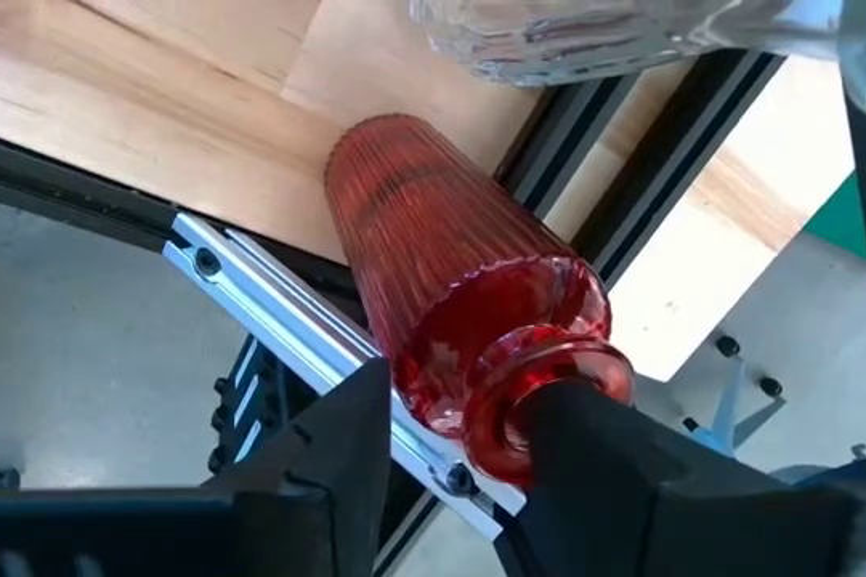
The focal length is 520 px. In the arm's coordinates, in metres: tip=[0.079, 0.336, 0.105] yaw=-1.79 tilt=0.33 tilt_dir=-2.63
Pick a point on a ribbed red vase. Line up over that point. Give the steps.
Ribbed red vase: pixel (486, 303)
Spot straight below the gripper: (466, 377)
Error right in the picture ≈ 0.003 m
Error up in the picture ≈ 0.017 m
Picture right, in the arm's axes = (cos(yaw), sin(yaw)) = (cos(-1.79), sin(-1.79)) = (-0.217, -0.976)
Picture up, in the arm's axes = (-sin(yaw), cos(yaw)) = (0.976, -0.217)
Move = error right × picture right + error up × picture up = 0.003 × (-0.217, -0.976) + 0.017 × (0.976, -0.217) = (0.016, -0.007) m
Target = tip + move = (0.079, 0.336) + (0.016, -0.007) = (0.095, 0.329) m
Distance to move = √(0.016² + (-0.007)²) = 0.017 m
Lined up already (within 0.02 m)? 0.017 < 0.02, so yes
